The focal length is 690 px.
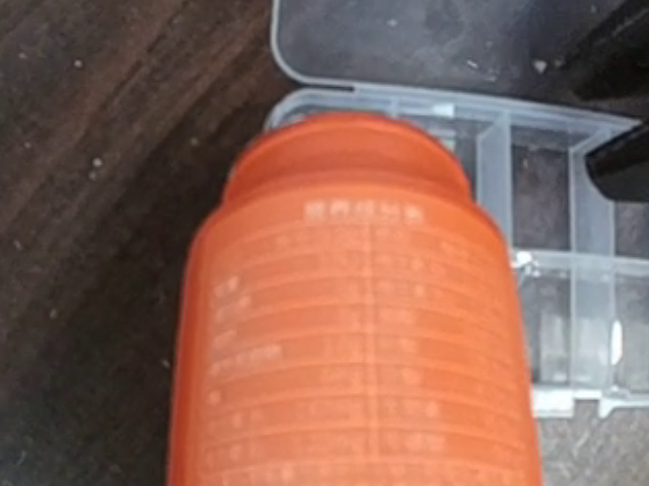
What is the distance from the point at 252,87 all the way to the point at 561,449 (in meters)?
0.114

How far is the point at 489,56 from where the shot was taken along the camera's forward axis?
6.68 inches

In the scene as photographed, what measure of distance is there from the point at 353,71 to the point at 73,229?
75 millimetres

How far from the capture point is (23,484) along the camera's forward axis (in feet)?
0.460

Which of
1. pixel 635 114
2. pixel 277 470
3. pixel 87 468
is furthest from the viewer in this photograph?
pixel 635 114

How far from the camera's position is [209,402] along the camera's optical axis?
78mm

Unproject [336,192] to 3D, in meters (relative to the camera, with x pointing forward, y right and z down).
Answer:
(0.085, 0.001, -0.006)

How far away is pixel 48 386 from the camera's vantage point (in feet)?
0.474

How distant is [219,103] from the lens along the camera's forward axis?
0.522 feet

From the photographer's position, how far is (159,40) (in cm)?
16.0

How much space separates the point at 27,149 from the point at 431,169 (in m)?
0.101

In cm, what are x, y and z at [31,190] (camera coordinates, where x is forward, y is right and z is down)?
(15.1, -6.7, -1.4)

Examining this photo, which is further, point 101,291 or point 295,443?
point 101,291

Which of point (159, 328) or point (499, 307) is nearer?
point (499, 307)

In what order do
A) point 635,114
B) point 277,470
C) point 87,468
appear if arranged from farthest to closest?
point 635,114, point 87,468, point 277,470

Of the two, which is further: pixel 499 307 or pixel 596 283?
pixel 596 283

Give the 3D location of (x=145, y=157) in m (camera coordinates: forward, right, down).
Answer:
(0.155, -0.041, -0.020)

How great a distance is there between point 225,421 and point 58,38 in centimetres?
12.1

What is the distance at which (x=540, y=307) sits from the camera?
0.157m

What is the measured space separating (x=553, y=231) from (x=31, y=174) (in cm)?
12.4

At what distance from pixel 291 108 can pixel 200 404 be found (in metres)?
0.095

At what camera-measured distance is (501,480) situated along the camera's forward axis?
0.234 ft

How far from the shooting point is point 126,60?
158 mm
